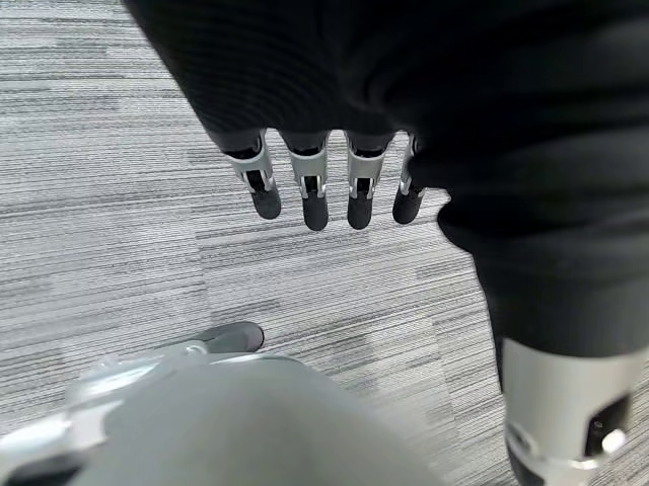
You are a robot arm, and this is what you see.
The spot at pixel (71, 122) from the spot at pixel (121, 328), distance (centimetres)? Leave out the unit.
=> 35
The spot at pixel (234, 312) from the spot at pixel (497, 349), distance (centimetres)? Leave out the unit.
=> 52
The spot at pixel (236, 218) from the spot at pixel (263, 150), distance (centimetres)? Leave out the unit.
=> 46
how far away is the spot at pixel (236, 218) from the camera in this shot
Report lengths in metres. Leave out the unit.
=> 0.56
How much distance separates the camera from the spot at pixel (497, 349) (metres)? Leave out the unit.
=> 0.07
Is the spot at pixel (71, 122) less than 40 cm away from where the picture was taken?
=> no
